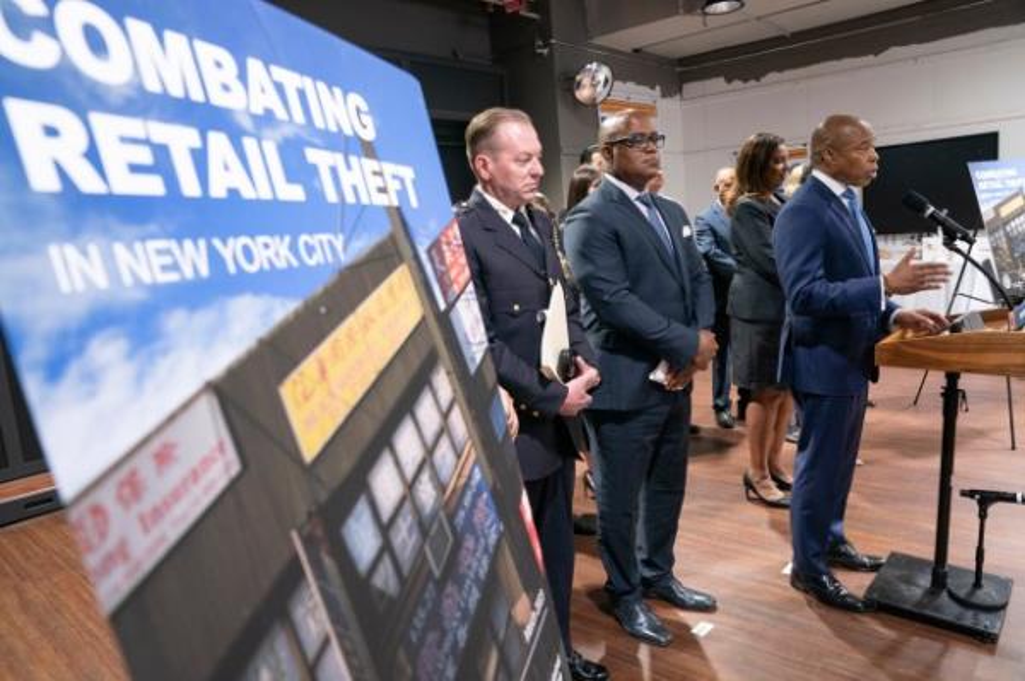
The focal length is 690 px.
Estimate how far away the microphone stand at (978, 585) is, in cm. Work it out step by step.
Edge pixels: (993, 490), (976, 609)
Actual span parallel to the image plane ~ 37.1 cm
Span in the image = sqrt((993 - 976)**2 + (609 - 490)**2) = 120 px
Depth = focal length * actual span / span in the image = 690 * 37.1 / 120 = 213.3 cm
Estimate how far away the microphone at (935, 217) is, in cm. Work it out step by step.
Edge pixels: (905, 192), (971, 244)
Actual span parallel to the image plane ~ 23.4 cm
Span in the image = sqrt((971 - 905)**2 + (244 - 192)**2) = 84 px
Depth = focal length * actual span / span in the image = 690 * 23.4 / 84 = 192.2 cm
